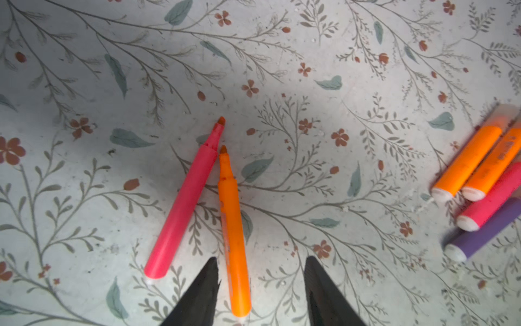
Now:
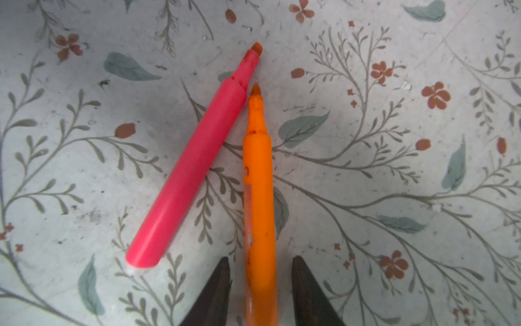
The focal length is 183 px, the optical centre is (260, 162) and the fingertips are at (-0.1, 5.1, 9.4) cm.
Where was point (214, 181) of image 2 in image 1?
[200, 212]
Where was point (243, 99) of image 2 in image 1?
[215, 156]
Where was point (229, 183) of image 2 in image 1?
[211, 212]
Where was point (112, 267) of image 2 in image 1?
[131, 283]
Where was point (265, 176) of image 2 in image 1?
[234, 206]
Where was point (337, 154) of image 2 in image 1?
[281, 183]
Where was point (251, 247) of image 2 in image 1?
[229, 253]
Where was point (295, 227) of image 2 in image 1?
[258, 234]
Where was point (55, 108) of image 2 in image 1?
[75, 174]
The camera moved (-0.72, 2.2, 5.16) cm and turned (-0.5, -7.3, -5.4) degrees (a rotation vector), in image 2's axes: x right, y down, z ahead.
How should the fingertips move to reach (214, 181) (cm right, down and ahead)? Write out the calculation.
Same point in image 1: (200, 212)
Lens distortion: small, but non-square pixels can throw off triangulation
Estimated depth ≈ 10.0 cm
Right of the camera = (x - centre x) · depth / focal length = (214 - 260) · 10.0 / 183 = -2.5 cm
Down from the camera = (y - centre y) · depth / focal length = (181 - 162) · 10.0 / 183 = 1.0 cm
Offset = (right, down, depth) - fingertips = (-2.5, 1.0, 10.0) - (-0.1, 5.1, 9.4) = (-2.4, -4.1, 0.6) cm
Between the fingers? no
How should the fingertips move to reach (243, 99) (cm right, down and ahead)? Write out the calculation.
Same point in image 1: (215, 156)
Lens distortion: small, but non-square pixels can throw off triangulation
Estimated depth ≈ 9.4 cm
Right of the camera = (x - centre x) · depth / focal length = (243 - 260) · 9.4 / 183 = -0.9 cm
Down from the camera = (y - centre y) · depth / focal length = (99 - 162) · 9.4 / 183 = -3.2 cm
Offset = (right, down, depth) - fingertips = (-0.9, -3.2, 9.4) - (-0.1, 5.1, 9.4) = (-0.8, -8.3, 0.0) cm
Between the fingers? no
